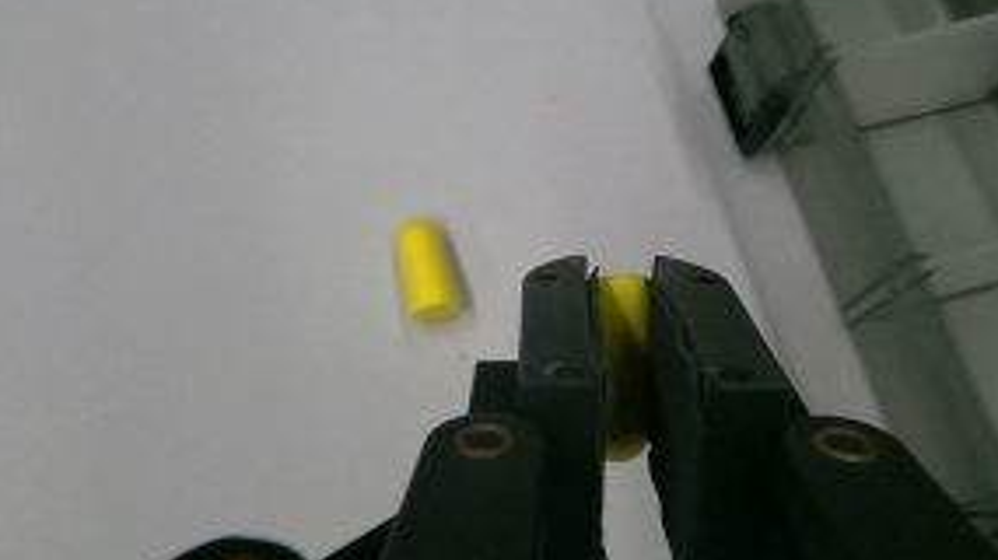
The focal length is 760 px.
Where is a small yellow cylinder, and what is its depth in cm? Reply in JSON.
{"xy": [425, 264], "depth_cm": 17.8}
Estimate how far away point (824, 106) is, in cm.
16.1
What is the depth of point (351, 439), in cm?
17.6
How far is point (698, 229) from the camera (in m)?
0.193
